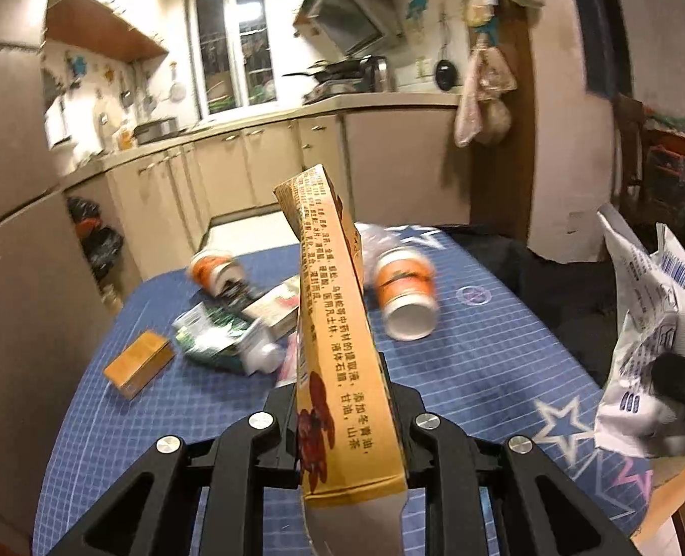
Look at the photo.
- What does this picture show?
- A black gripper holds an orange-yellow box with Chinese writing over a blue table scattered with cups and packaging, with a kitchen behind it.
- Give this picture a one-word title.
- Kitchen
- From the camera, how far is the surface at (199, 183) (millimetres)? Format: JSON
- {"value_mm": 2116}
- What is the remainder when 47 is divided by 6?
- The remainder is 5
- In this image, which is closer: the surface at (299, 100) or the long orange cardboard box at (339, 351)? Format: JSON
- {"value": "long orange cardboard box at (339, 351)"}
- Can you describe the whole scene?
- A black gripper is holding a tall orange-yellow box above a table with a blue, star-patterned covering. On the table are orange and white cups, another small box and some crumpled packaging, and a white plastic package is held up at the right. Behind the table is a kitchen with beige cabinets, a counter, hanging utensils and a window.
